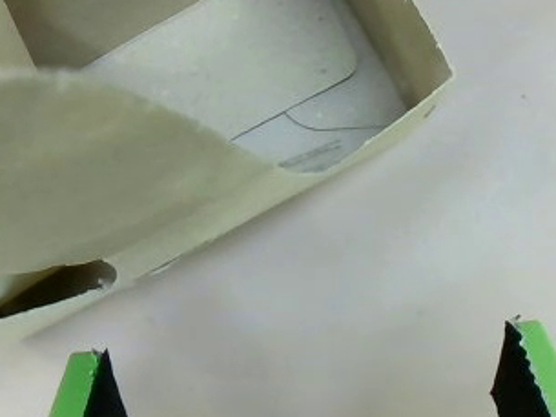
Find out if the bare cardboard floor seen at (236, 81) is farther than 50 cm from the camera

no

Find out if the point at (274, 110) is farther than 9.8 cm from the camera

yes

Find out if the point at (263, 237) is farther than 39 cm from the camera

no

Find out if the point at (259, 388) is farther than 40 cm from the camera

no

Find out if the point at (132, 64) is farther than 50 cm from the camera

no

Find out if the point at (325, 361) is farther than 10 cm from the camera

yes

